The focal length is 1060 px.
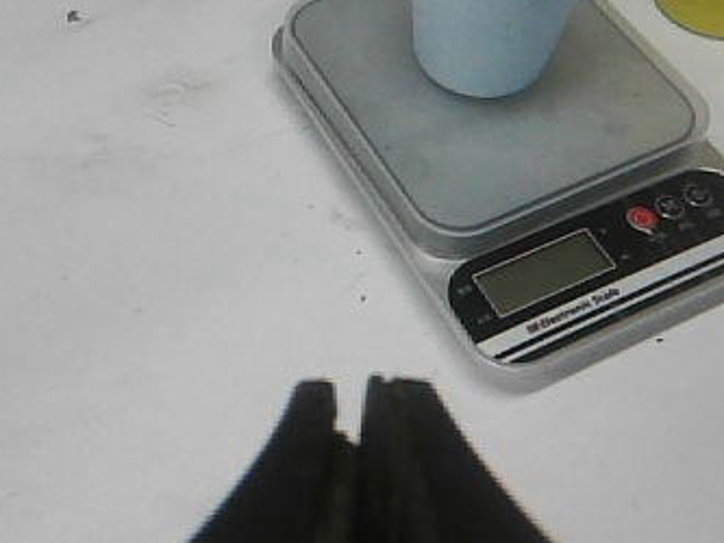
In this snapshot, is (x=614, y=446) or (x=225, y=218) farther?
(x=225, y=218)

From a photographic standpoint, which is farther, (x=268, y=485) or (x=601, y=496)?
(x=601, y=496)

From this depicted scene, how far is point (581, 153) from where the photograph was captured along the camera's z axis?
42.8 centimetres

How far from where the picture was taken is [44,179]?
0.45m

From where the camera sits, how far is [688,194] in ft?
1.44

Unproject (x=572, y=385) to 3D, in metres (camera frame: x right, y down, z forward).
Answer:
(0.080, 0.043, 0.407)

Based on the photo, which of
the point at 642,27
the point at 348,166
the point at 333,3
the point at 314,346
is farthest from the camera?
the point at 642,27

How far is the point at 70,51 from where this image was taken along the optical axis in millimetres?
495

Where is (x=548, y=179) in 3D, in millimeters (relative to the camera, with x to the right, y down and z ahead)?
(74, -37, 420)

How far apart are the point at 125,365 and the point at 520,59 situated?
0.635ft

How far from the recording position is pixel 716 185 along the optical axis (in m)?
0.44

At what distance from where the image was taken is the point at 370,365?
408mm

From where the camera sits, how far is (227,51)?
50.1 centimetres

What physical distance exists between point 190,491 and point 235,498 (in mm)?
291

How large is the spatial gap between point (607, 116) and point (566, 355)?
0.360 feet

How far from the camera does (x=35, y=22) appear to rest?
504mm

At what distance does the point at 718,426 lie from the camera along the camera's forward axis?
402 millimetres

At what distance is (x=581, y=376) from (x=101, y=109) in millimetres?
239

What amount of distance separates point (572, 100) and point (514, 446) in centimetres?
14.9

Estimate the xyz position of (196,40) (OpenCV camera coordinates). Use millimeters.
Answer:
(-79, -110, 503)

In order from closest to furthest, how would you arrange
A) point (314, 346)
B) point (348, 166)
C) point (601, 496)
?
point (601, 496) → point (314, 346) → point (348, 166)

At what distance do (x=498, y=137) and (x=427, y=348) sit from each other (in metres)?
0.09

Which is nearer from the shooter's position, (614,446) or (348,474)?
(348,474)
